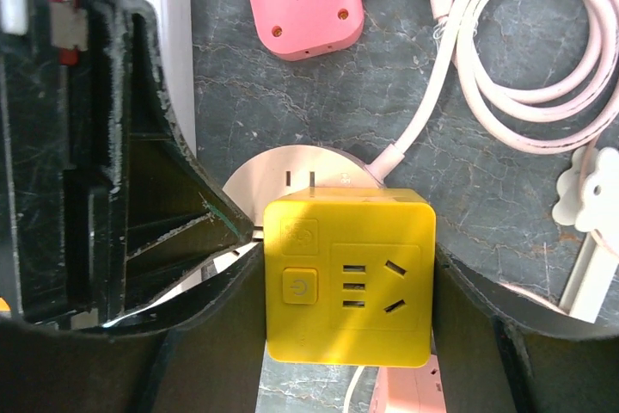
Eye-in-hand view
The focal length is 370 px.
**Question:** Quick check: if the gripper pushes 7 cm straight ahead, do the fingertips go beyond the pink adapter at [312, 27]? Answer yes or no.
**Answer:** No

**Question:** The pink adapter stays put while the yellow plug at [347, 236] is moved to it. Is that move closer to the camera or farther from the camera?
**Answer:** farther

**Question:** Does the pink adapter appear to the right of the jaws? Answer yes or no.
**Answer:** No

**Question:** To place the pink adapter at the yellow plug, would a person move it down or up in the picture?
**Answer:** down

